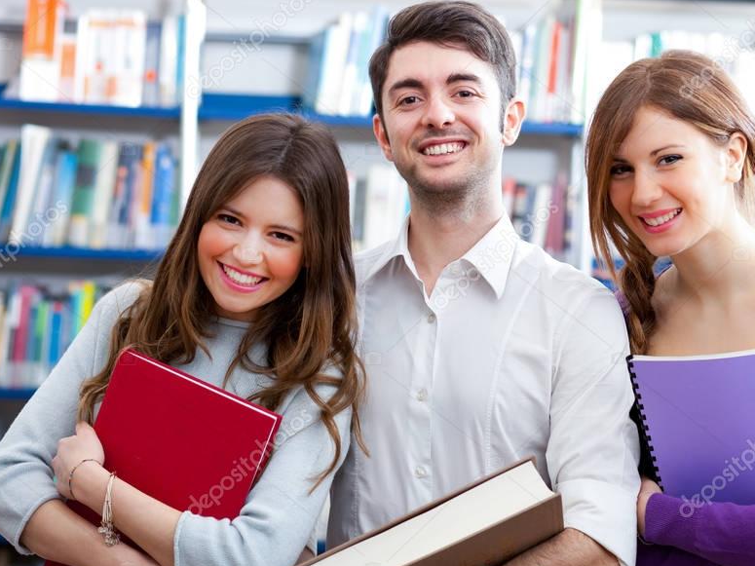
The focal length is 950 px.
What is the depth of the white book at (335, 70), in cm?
335.7
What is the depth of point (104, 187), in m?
3.305
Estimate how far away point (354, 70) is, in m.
3.346
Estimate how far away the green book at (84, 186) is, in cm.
329.9
